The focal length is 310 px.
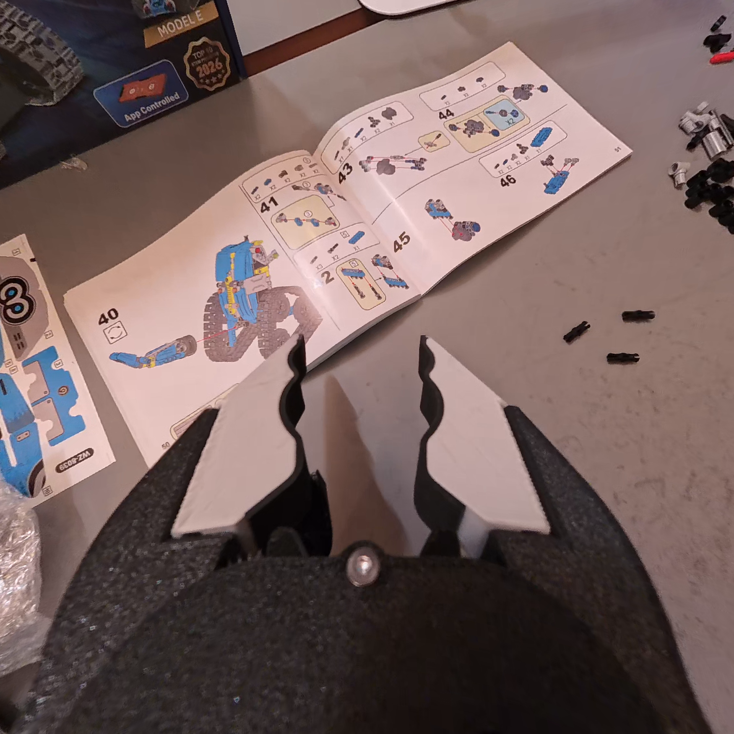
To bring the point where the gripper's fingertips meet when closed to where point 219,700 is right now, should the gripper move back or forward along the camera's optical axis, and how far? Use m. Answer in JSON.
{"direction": "back", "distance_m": 0.114}

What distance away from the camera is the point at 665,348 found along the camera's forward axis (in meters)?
0.185

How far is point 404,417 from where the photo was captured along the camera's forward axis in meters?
0.178

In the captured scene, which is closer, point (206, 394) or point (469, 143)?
point (206, 394)

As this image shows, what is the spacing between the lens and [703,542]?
0.533 ft

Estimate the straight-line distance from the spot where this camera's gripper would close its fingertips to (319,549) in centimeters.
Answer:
11.5

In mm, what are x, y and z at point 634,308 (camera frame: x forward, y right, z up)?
(190, 165, 36)

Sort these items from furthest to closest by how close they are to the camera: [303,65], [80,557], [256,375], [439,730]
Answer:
1. [303,65]
2. [80,557]
3. [256,375]
4. [439,730]

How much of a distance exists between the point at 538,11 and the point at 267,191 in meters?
0.265

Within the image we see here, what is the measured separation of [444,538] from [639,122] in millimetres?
317

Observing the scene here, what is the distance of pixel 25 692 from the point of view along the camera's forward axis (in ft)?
0.495

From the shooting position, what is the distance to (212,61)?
0.210m

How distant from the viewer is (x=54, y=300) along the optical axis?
0.194 m

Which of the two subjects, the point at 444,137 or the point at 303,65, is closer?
the point at 444,137

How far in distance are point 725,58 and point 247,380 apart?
0.399 metres

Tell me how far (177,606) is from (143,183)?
263 millimetres

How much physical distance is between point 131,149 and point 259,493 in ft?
0.905

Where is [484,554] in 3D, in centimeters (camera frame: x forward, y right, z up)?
(6.5, 2.5, -4.0)

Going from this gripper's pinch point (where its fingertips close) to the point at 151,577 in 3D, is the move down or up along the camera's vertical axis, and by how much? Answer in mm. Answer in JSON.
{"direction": "down", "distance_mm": 51}

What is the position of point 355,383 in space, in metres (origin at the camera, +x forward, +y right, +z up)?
(0.183, -0.007, -0.010)

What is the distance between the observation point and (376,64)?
23.3 cm

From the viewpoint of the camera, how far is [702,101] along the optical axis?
0.729 ft

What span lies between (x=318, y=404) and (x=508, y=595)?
14.2 centimetres

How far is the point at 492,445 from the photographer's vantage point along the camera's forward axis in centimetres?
7.9

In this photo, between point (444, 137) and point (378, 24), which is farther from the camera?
point (378, 24)

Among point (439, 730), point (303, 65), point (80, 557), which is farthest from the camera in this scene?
point (303, 65)

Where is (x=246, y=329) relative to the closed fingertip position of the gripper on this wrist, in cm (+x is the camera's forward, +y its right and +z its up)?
(2.9, -7.1, 0.8)
